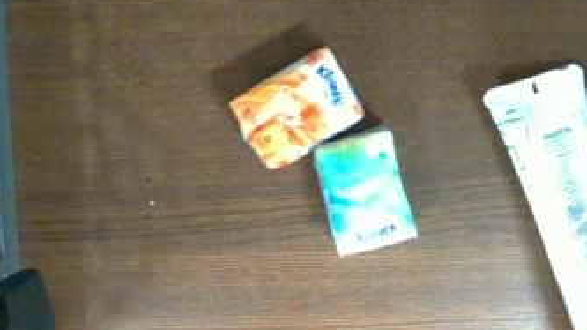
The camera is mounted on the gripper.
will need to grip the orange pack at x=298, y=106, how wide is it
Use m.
Best guess: 0.053 metres.
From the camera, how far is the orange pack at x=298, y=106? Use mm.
Depth: 373 millimetres.
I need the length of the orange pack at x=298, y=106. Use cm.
Around 7.6 centimetres, longest side.
